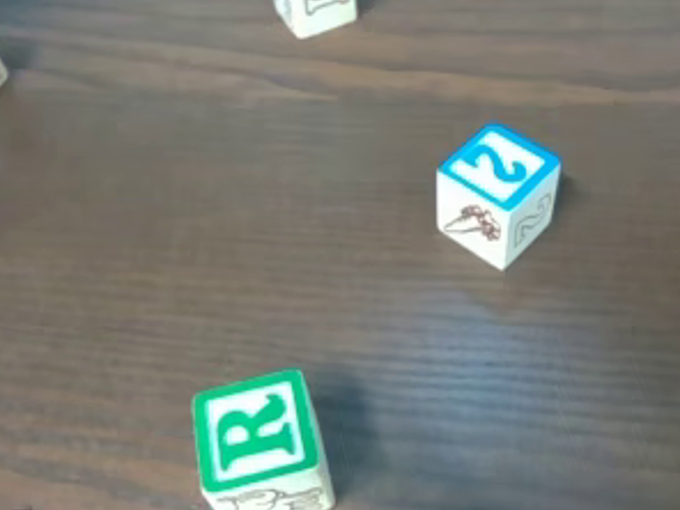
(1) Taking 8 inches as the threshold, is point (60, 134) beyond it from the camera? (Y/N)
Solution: Y.
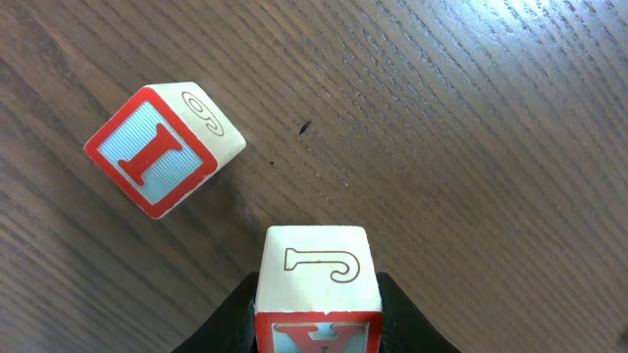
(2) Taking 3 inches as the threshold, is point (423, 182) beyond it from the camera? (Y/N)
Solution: Y.
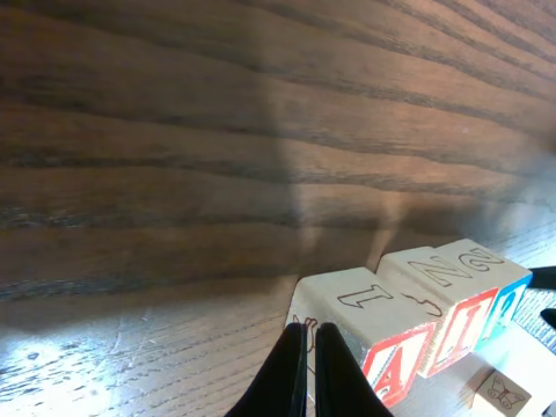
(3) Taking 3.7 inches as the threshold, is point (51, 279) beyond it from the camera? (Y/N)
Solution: N.
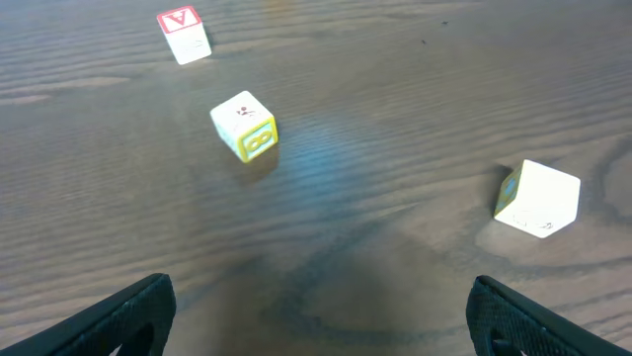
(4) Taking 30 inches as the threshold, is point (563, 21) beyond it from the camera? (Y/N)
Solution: N.
